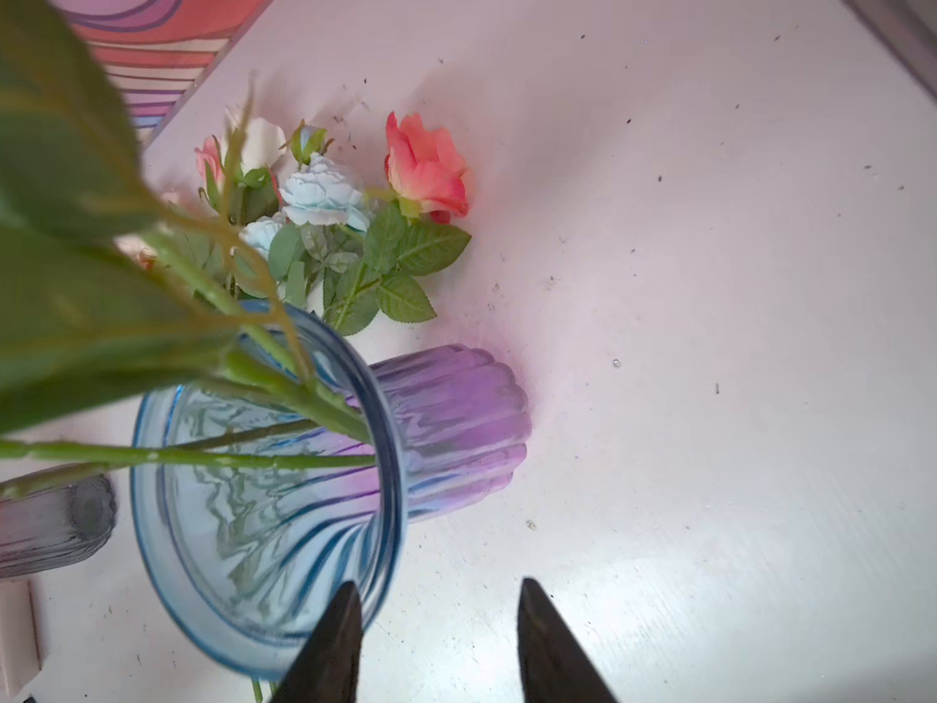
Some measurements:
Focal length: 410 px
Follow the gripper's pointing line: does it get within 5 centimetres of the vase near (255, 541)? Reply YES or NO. NO.
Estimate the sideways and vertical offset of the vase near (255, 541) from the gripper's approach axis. 6.0 centimetres to the left; 3.0 centimetres down.
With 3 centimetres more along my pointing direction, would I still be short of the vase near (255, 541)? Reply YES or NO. YES.
